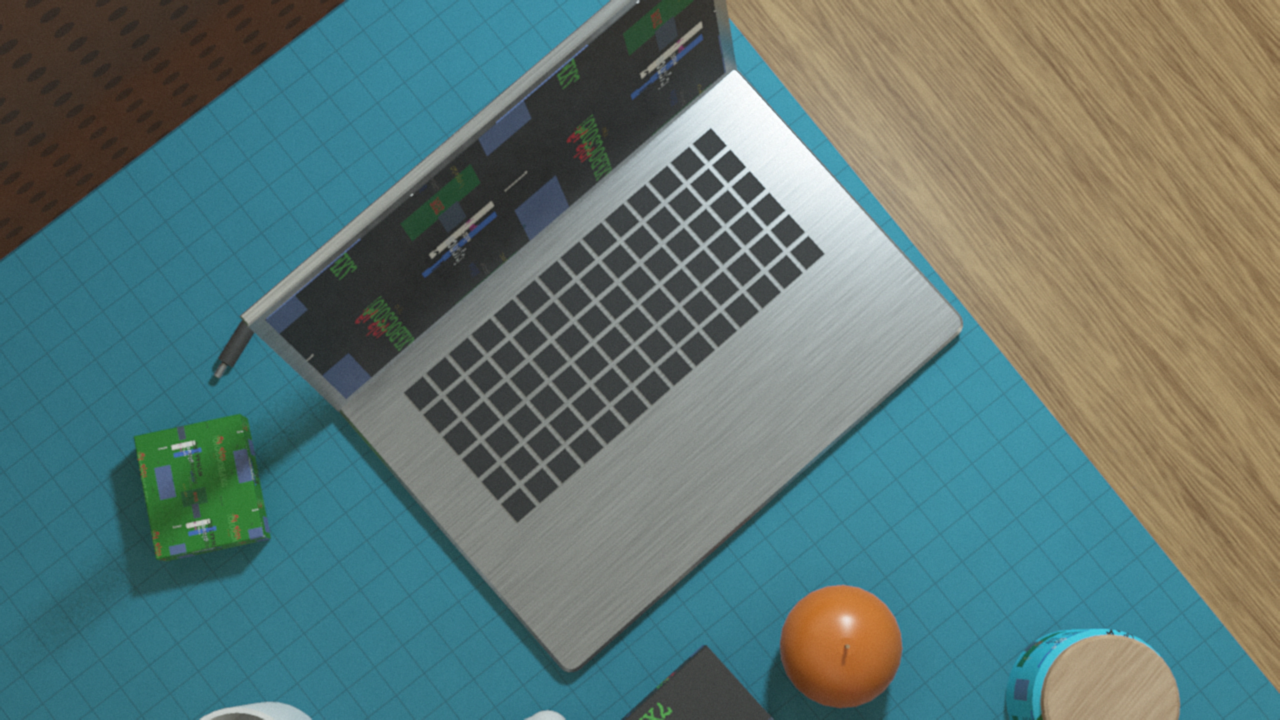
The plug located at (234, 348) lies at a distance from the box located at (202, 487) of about 0.1 metres.
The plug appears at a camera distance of 1.4 metres.
